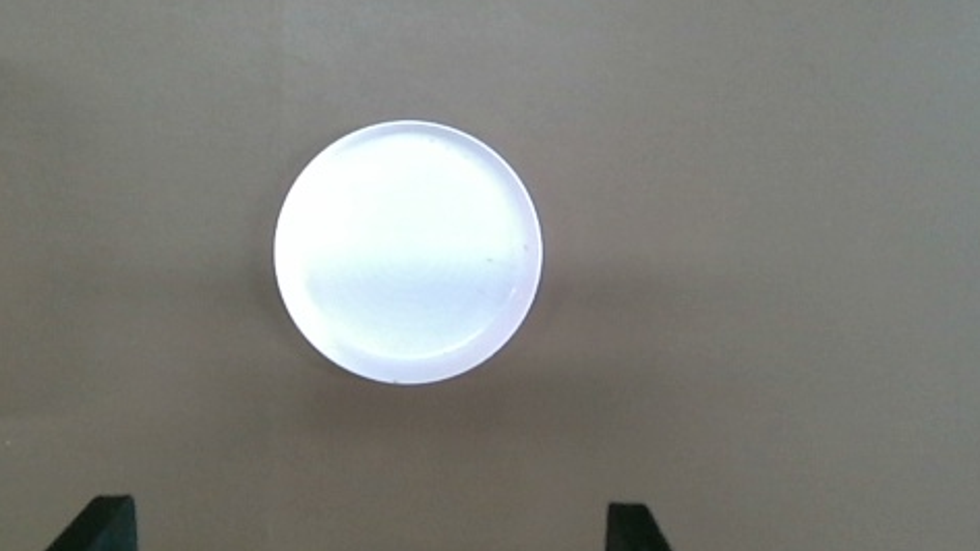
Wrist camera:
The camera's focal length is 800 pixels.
Measured only along the gripper's pointing direction, how far away from the fingertips is the plate at (407, 230)?
0.412 m
